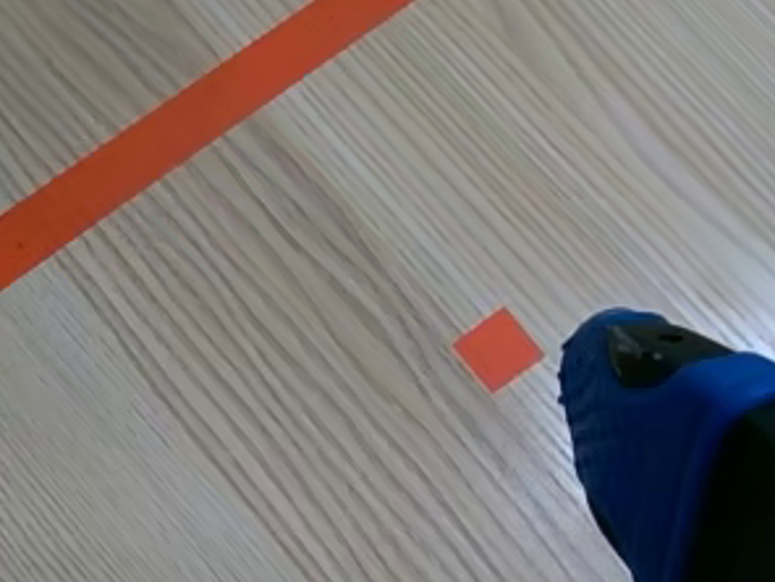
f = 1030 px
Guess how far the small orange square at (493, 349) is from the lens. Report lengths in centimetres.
Roughly 31 centimetres
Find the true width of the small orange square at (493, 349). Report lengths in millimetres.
Roughly 19 millimetres
